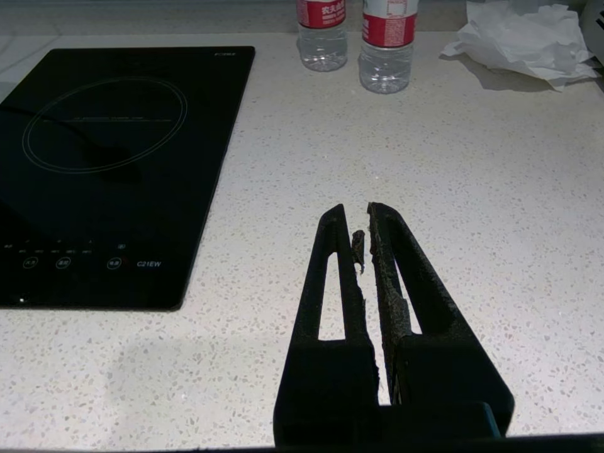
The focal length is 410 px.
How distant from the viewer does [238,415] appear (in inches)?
10.92

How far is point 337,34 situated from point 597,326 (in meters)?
0.429

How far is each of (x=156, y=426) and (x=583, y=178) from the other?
1.436 feet

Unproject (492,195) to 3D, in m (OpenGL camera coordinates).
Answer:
(0.185, 0.030, -0.382)

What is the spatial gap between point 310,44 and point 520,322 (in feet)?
1.353

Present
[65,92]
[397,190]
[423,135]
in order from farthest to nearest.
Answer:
[65,92] > [423,135] > [397,190]

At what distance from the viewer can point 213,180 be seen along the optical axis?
41.9cm

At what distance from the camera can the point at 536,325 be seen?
11.70 inches

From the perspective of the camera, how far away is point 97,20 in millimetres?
641

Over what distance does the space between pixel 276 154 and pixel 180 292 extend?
184mm

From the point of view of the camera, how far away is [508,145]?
1.398 feet

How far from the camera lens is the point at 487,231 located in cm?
35.6

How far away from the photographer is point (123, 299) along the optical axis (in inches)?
13.33

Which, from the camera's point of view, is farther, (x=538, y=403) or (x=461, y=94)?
(x=461, y=94)

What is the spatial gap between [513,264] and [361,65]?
1.004 feet

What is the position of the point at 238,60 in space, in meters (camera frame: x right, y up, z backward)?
(-0.088, 0.230, -0.569)

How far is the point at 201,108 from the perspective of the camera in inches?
19.76

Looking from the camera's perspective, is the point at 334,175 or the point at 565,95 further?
the point at 565,95

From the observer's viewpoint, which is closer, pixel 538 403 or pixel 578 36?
pixel 538 403

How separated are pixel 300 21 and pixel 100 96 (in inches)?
10.66

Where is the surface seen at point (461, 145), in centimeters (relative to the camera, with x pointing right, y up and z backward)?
(17.4, 8.9, -43.2)

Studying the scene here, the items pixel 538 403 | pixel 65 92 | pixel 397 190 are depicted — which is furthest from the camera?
pixel 65 92

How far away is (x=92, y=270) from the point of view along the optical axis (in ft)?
1.179
